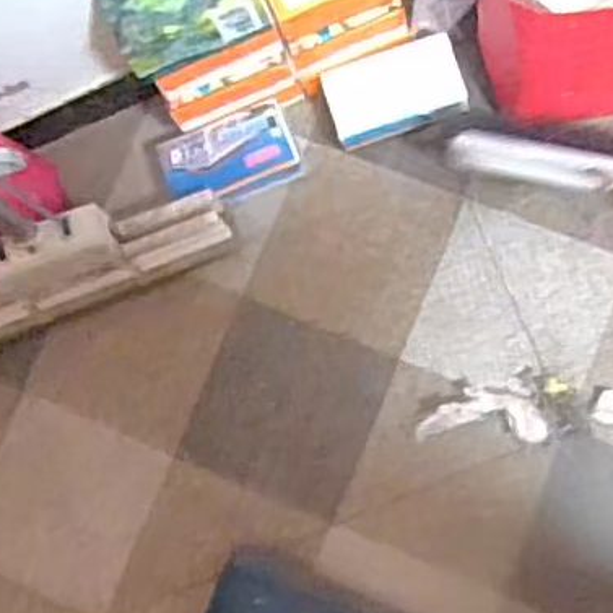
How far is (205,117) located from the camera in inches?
47.01

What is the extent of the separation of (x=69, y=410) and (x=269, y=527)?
0.306 m

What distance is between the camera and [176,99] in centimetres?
115.7

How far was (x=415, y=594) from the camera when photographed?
1.174 meters

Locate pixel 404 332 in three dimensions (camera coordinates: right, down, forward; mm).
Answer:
(119, 32, 1229)

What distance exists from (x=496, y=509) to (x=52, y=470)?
57.0cm

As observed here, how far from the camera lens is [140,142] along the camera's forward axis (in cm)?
136.2

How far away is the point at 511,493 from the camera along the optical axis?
1.169 metres

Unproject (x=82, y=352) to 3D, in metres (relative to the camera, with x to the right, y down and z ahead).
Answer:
(-0.284, 0.058, 1.315)

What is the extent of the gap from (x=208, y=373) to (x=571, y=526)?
0.477 metres

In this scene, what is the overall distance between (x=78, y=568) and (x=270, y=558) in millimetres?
280

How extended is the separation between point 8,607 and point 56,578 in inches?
2.75

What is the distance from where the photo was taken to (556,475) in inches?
45.84

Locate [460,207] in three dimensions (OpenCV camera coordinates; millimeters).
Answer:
(190, -122, 1240)

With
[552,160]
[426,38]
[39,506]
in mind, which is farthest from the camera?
[39,506]

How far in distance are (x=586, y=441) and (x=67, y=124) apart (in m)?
0.726

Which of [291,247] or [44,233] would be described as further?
[291,247]

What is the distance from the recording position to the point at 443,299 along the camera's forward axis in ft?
4.014

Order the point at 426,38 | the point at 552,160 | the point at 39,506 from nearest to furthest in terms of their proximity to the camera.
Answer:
the point at 552,160 < the point at 426,38 < the point at 39,506

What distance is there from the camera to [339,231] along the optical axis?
1.239 m

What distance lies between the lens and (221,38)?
1057 millimetres
